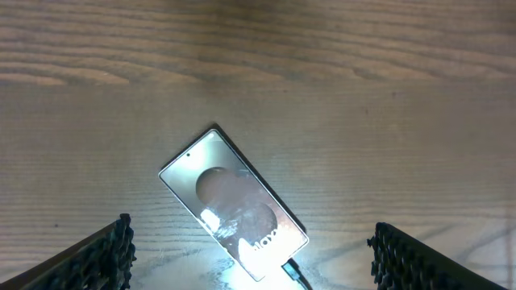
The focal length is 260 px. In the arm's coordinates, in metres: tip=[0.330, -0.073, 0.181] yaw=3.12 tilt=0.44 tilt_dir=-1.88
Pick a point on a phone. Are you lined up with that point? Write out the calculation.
Phone: at (214, 182)
Going straight down, the gripper lands at: (236, 170)
Error right in the picture ≈ -0.024 m
Error up in the picture ≈ -0.013 m
Picture right, in the arm's axes = (cos(yaw), sin(yaw)) = (cos(3.12), sin(3.12)) = (-1.000, 0.022)
Picture up, in the arm's axes = (-sin(yaw), cos(yaw)) = (-0.022, -1.000)
Move = error right × picture right + error up × picture up = -0.024 × (-1.000, 0.022) + (-0.013) × (-0.022, -1.000) = (0.024, 0.012) m
Target = tip + move = (0.330, -0.073) + (0.024, 0.012) = (0.354, -0.061) m
Distance to move = √(0.024² + 0.012²) = 0.027 m
Lined up (within 0.02 m)? 0.027 ≥ 0.02, so no
